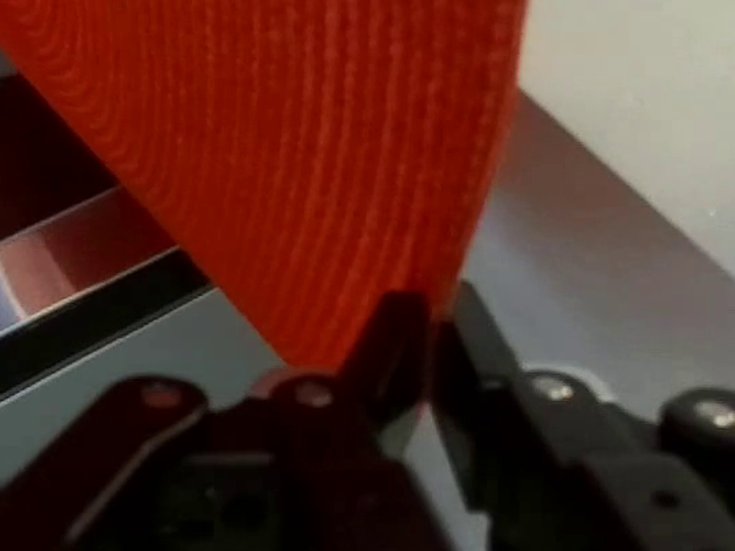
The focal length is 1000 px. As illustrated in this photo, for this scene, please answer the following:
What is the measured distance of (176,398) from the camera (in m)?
0.122

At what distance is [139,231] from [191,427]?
26.5 centimetres

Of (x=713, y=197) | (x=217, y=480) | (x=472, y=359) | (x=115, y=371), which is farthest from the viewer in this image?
(x=115, y=371)

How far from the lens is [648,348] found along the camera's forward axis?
347 millimetres

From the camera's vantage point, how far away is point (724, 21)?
0.357 meters

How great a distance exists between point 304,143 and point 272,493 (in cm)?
7.2

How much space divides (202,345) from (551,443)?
30.9 cm

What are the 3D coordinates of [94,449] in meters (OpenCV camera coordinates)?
(-0.031, 0.020, 0.112)

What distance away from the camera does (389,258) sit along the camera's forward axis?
0.170 meters

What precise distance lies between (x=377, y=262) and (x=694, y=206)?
0.556 feet

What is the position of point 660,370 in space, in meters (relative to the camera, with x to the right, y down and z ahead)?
(0.095, 0.031, 0.347)

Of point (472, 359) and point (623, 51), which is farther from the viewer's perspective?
point (623, 51)

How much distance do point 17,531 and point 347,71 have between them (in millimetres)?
89

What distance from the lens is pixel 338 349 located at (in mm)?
185

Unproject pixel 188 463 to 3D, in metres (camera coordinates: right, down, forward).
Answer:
(-0.020, 0.021, 0.112)

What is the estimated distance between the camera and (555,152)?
338 mm

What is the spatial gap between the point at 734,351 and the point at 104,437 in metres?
0.241

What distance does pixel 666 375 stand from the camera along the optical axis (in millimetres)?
347

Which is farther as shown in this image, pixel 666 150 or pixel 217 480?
pixel 666 150

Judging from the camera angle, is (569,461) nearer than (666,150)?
Yes

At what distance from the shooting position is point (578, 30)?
353mm

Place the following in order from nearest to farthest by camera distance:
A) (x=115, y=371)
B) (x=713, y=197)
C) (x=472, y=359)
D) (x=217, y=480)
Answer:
(x=217, y=480)
(x=472, y=359)
(x=713, y=197)
(x=115, y=371)

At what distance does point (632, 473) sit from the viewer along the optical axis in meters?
0.106
